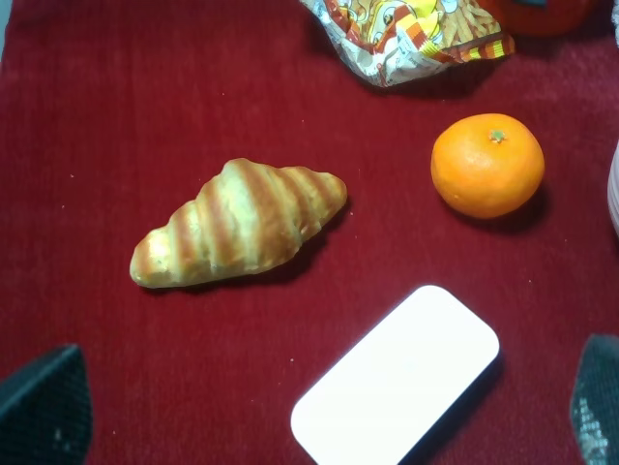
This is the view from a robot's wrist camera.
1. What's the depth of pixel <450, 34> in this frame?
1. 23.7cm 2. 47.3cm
2.
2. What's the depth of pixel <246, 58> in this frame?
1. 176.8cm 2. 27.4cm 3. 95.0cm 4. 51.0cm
4.
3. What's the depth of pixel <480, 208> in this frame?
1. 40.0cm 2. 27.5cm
1.
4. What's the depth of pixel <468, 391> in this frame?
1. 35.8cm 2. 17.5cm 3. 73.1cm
1.
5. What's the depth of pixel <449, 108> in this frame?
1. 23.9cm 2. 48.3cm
2.
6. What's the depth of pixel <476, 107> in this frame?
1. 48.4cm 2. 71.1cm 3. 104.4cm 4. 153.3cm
1.
